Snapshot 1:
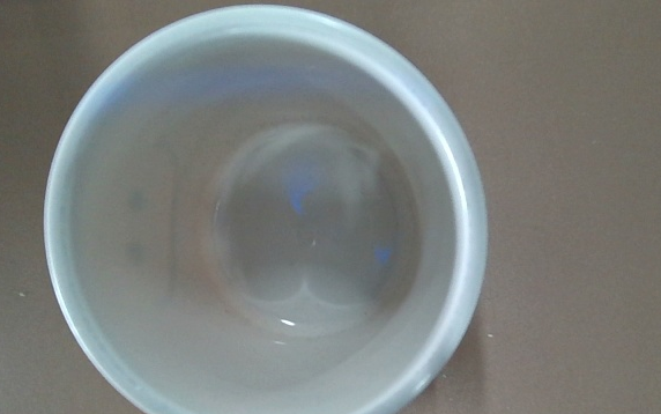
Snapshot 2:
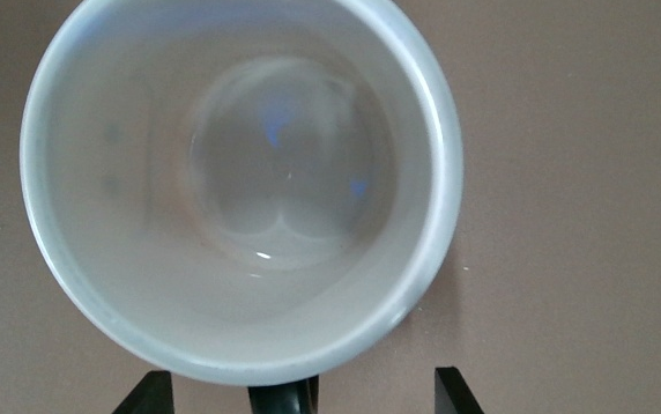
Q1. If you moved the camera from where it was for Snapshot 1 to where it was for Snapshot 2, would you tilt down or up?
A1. down

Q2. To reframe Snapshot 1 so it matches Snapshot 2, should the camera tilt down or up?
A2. down

